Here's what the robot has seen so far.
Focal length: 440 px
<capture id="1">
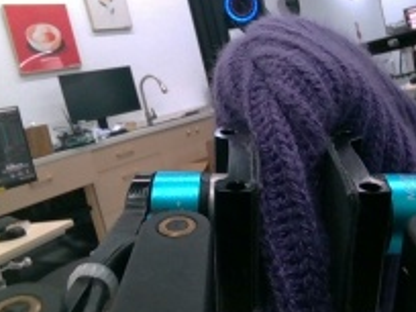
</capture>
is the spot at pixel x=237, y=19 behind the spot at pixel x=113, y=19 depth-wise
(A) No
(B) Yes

(A) No

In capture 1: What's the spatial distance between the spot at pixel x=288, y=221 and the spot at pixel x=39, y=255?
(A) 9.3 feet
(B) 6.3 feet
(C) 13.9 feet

(A) 9.3 feet

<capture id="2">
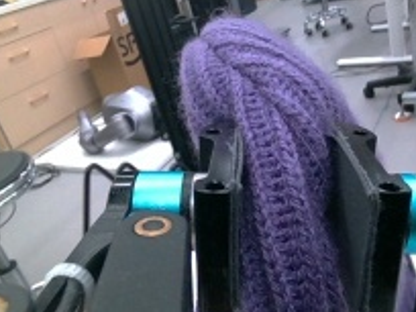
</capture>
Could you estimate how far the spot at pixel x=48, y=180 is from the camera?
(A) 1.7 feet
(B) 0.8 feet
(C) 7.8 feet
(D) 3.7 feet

(C) 7.8 feet

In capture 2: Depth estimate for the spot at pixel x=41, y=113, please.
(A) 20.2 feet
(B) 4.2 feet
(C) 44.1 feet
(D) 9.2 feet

(D) 9.2 feet

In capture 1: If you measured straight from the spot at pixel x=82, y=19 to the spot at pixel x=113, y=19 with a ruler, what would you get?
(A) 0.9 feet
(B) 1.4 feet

(A) 0.9 feet

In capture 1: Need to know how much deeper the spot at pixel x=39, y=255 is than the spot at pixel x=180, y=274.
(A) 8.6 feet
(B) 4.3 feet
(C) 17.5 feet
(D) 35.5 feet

(A) 8.6 feet

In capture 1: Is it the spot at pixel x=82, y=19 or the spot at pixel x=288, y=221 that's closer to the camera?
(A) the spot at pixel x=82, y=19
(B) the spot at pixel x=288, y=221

(B) the spot at pixel x=288, y=221

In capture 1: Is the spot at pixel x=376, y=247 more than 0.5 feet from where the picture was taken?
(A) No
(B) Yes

(A) No

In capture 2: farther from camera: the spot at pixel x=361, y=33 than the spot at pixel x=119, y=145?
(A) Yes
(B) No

(A) Yes

